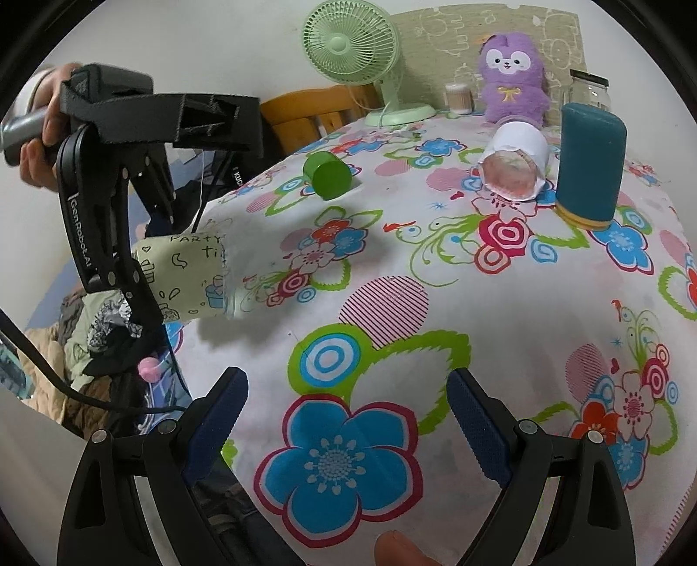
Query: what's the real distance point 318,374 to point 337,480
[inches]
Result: That's roughly 2.6 inches.
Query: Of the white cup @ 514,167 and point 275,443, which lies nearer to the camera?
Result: Point 275,443 is in front.
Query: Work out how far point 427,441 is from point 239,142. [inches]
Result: Somewhere around 6.5 inches.
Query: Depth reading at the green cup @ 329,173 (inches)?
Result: The camera is 11.2 inches from the green cup @ 329,173.
